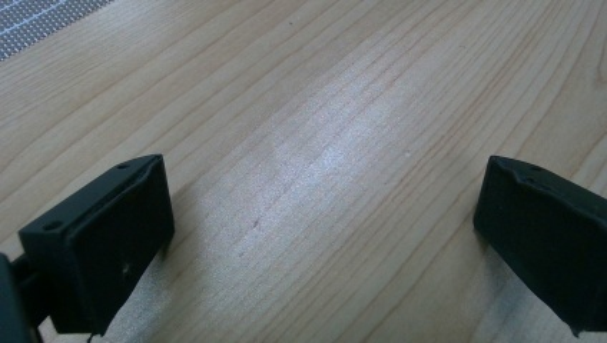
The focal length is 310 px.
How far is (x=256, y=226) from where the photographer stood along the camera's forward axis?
9.7 cm

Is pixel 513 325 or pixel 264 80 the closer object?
pixel 513 325

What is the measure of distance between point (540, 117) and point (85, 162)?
0.161 meters

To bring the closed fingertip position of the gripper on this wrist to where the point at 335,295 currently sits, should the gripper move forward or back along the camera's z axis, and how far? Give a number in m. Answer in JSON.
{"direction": "back", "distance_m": 0.022}

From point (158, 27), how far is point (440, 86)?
0.115 m

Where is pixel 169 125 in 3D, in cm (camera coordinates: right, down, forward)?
(-4.7, -1.7, 11.0)

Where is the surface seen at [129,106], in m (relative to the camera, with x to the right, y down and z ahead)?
(-0.063, -0.024, 0.112)

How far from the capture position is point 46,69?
0.387 ft

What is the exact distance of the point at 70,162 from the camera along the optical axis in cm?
10.3

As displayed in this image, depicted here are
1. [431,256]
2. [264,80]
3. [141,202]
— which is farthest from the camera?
[264,80]

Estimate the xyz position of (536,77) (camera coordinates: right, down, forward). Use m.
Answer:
(0.090, -0.036, 0.119)

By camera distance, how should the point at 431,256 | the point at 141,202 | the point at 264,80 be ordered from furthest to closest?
the point at 264,80
the point at 431,256
the point at 141,202

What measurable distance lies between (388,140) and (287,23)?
66 mm

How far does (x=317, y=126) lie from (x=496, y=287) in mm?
75

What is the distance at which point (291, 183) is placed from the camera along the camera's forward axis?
0.102 meters

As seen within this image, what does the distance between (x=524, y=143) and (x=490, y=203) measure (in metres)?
0.044

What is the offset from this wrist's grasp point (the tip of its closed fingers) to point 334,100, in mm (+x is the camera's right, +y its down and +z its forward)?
(1, -28, 3)

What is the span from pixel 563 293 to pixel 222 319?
0.081 m

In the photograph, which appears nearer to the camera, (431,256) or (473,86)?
(431,256)

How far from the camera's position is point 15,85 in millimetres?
115

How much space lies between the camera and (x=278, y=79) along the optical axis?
0.386 feet

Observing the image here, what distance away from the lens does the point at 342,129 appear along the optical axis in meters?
0.110

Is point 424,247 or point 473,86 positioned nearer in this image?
point 424,247

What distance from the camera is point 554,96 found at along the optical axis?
0.381 ft

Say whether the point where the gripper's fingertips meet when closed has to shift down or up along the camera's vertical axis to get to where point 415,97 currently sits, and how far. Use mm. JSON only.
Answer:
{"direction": "up", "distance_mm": 29}

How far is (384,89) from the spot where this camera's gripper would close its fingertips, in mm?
39

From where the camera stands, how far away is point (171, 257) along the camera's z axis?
9.3 cm
